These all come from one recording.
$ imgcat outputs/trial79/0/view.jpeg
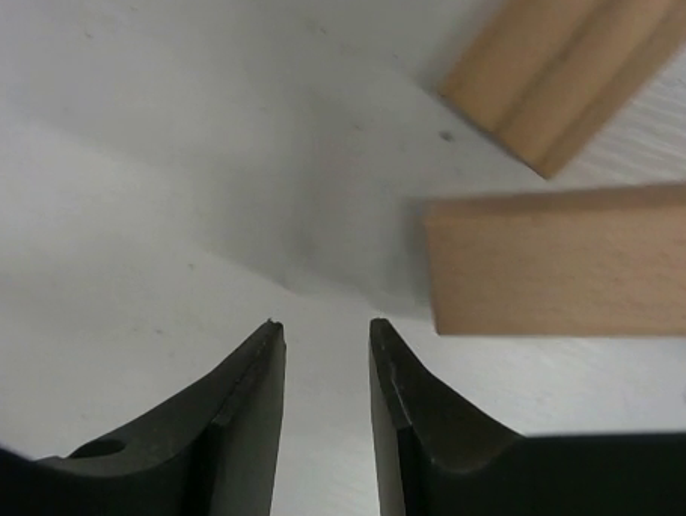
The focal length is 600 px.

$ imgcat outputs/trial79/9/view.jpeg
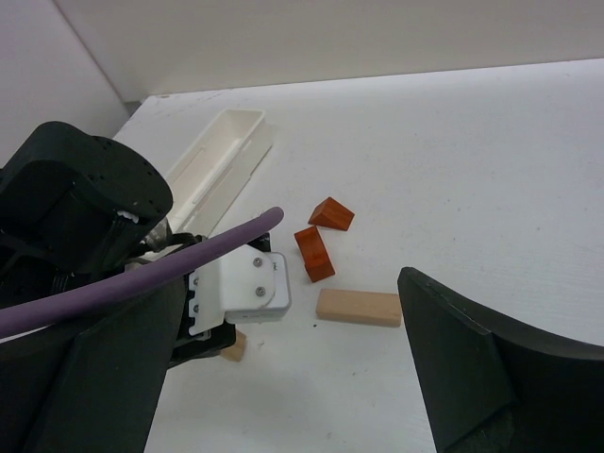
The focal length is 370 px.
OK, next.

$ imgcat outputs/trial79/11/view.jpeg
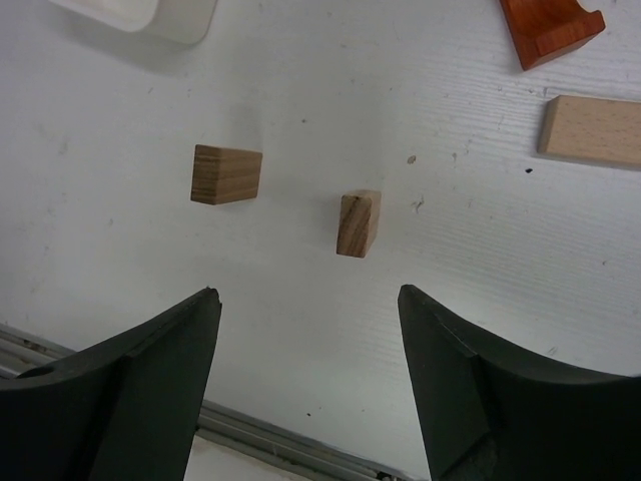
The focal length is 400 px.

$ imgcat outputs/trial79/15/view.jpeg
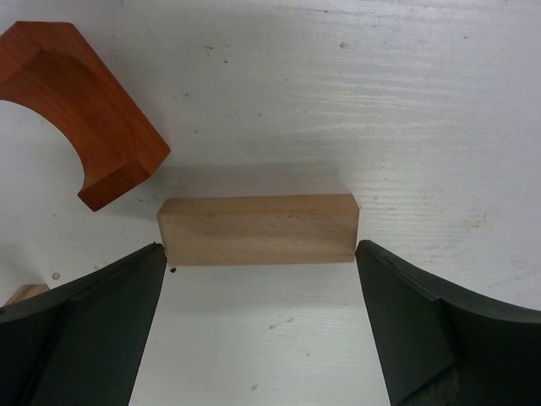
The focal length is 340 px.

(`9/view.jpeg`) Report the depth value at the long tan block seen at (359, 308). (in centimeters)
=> Roughly 39.2 centimetres from the viewpoint.
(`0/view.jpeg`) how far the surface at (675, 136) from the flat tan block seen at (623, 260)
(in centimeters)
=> Around 2.8 centimetres, point to point.
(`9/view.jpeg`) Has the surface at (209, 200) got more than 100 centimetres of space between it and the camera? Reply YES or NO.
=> NO.
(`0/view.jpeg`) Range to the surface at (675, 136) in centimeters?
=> Close to 12.2 centimetres.
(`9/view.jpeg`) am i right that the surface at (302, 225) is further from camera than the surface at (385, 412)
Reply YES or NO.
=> YES.
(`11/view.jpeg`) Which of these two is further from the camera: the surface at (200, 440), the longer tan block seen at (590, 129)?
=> The surface at (200, 440) is more distant.
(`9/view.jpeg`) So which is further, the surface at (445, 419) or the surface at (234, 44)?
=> The surface at (234, 44) is more distant.
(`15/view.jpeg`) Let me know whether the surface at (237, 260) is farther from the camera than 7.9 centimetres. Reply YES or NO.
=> YES.
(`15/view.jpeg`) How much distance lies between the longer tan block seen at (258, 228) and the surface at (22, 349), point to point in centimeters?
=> They're about 9.7 centimetres apart.
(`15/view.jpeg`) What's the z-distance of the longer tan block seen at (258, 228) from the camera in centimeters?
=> Approximately 15.0 centimetres.
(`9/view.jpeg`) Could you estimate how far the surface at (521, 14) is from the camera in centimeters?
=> 51.9 centimetres from the camera.
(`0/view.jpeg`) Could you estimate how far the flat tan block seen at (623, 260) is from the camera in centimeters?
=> Close to 13.0 centimetres.
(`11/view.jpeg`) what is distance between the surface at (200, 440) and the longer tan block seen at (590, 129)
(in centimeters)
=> That's roughly 33.2 centimetres.
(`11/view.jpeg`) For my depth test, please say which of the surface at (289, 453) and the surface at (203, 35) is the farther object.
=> My answer is the surface at (289, 453).
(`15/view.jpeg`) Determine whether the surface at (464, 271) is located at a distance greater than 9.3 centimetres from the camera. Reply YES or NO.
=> YES.
